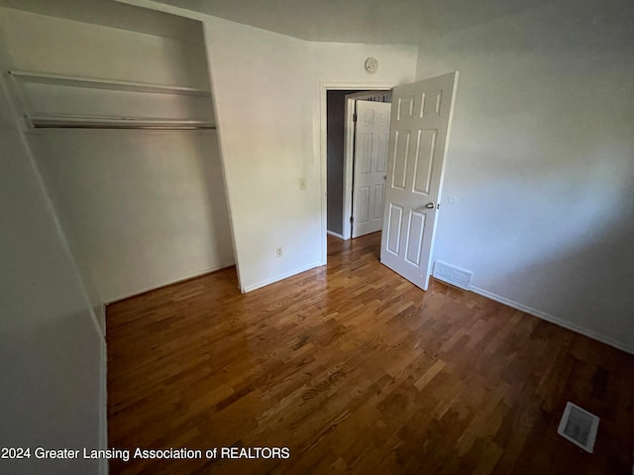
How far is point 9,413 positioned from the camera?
2.47 ft

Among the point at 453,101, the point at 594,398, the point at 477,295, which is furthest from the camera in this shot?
the point at 477,295

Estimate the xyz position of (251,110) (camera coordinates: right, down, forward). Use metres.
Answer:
(-0.57, -1.09, 2.22)

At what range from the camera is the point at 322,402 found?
5.09 ft

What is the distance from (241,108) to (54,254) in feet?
5.30

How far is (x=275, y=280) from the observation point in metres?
2.85

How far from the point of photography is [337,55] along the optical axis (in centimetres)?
246

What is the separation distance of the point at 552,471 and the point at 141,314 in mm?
2969

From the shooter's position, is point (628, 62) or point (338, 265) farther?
point (338, 265)

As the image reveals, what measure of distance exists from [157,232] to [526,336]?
11.2 ft

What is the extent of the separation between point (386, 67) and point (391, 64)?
6 centimetres

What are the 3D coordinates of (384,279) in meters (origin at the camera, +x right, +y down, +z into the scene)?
(0.75, 0.47, 2.86)

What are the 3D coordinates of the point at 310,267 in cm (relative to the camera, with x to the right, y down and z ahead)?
(-8, 36, 312)

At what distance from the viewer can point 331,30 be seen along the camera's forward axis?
214 cm

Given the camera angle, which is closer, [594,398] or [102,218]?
[594,398]

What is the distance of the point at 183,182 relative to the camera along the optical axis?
2629mm

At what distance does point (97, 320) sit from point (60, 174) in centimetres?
119

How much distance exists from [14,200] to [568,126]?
329 cm

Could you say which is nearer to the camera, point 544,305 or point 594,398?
point 594,398

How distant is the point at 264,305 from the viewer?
8.05 ft

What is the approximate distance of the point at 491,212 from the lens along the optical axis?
2.32m

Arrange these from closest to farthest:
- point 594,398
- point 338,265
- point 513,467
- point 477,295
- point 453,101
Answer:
point 513,467, point 594,398, point 453,101, point 477,295, point 338,265

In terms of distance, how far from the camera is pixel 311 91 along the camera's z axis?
8.20ft
